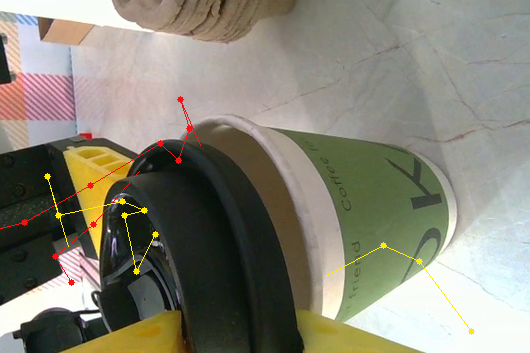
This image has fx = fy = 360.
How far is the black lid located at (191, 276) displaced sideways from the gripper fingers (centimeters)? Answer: left 1.0
